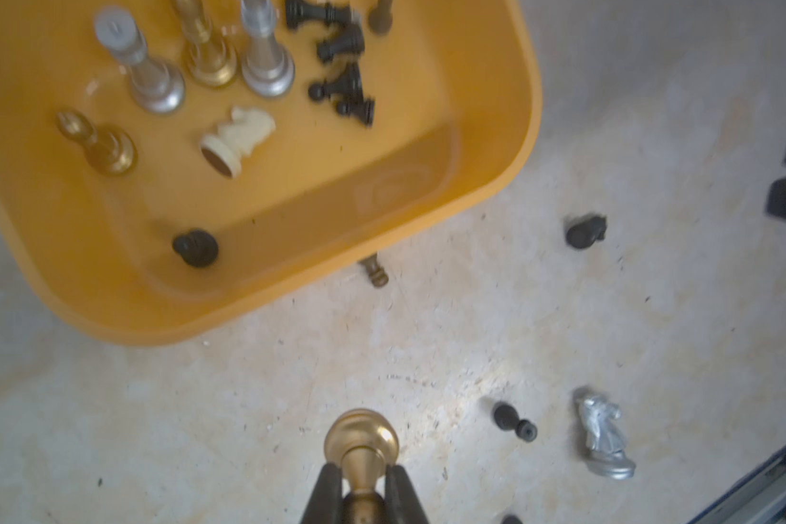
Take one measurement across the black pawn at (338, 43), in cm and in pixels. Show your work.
True span ≈ 3.0 cm
Edges: (316, 50), (363, 36)
Span in the image = sqrt((363 - 316)^2 + (50 - 36)^2) = 49 px
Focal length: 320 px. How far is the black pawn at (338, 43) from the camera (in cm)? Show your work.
Distance from the camera = focal length * true span / span in the image = 320 * 3.0 / 49 = 19.6 cm
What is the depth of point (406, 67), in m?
0.21
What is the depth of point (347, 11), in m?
0.19
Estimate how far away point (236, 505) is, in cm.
20.1
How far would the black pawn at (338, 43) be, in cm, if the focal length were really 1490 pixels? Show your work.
Distance from the camera = focal length * true span / span in the image = 1490 * 3.0 / 49 = 91.2 cm
